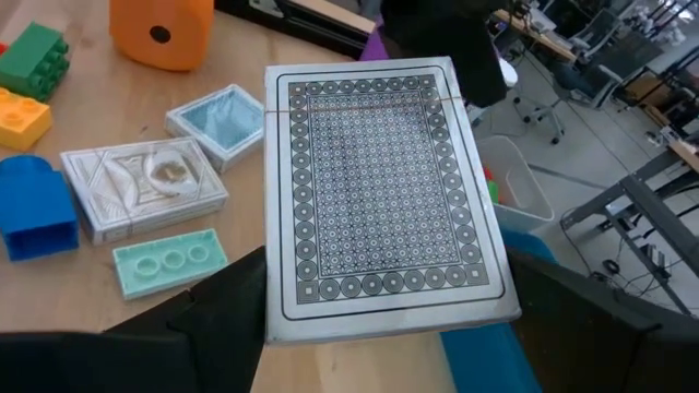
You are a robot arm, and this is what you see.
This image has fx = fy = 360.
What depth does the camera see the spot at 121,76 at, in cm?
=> 31.9
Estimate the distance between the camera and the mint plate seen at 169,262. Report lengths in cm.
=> 22.7
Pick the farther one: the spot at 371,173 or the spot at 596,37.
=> spot at 596,37
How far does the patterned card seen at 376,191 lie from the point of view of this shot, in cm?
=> 10.4
